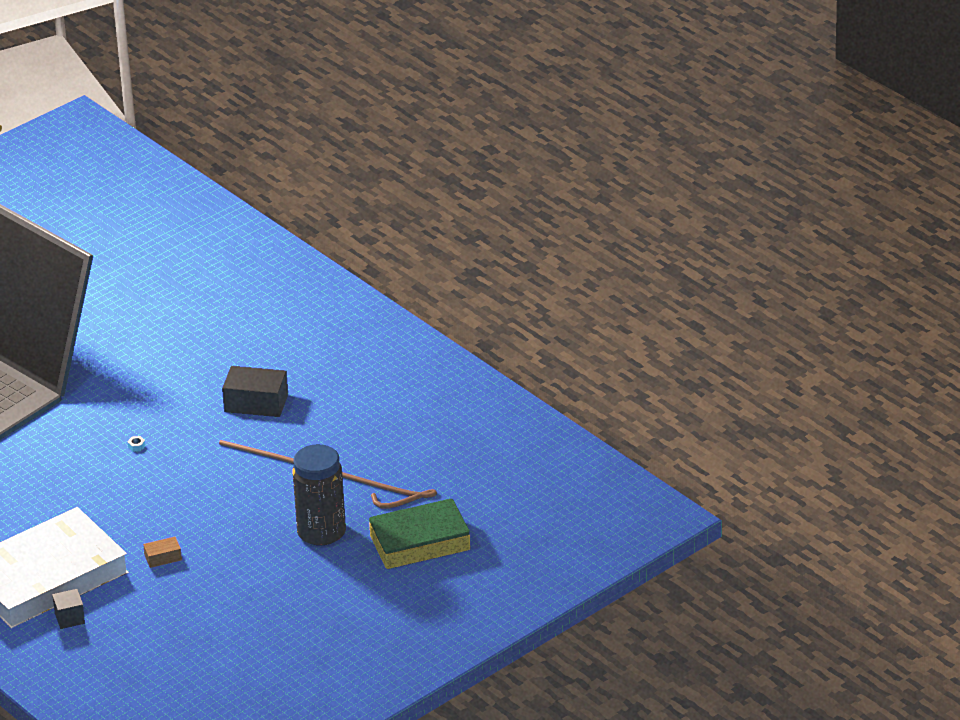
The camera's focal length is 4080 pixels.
<question>distance pixel (30,313) and pixel (702,659)
Measure in metres. Return JSON.</question>
<answer>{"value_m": 1.15}</answer>
<question>distance the box at (255,391) and pixel (841,12)
Measure in metres. Return JSON.</question>
<answer>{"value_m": 2.07}</answer>
<question>distance the book at (54,564) and the cube at (68,609)
Measure in metres. Return JSON.</question>
<answer>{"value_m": 0.09}</answer>
<question>distance the jar at (319,495) and pixel (51,362)
Measure in metres. Return JSON.</question>
<answer>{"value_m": 0.50}</answer>
<question>distance pixel (51,279) and pixel (18,107)
Measure in metres. Return JSON.</question>
<answer>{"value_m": 0.91}</answer>
<question>Can you tell if pixel (30,313) is more than 2.2 metres away from the camera? Return JSON.</question>
<answer>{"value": true}</answer>
